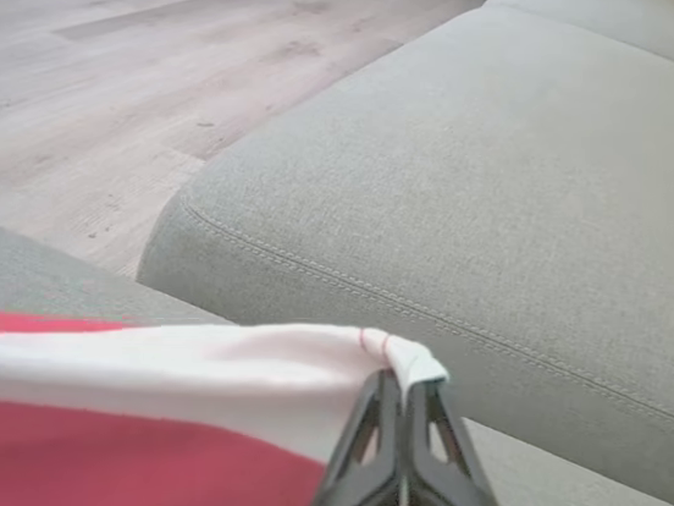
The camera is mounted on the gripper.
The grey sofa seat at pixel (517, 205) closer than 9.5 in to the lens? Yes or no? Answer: no
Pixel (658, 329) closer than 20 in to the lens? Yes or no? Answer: yes
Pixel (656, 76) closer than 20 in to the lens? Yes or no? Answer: no
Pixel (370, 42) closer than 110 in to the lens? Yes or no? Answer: yes
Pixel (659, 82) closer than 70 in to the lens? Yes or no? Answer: yes
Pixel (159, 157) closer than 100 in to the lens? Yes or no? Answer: yes
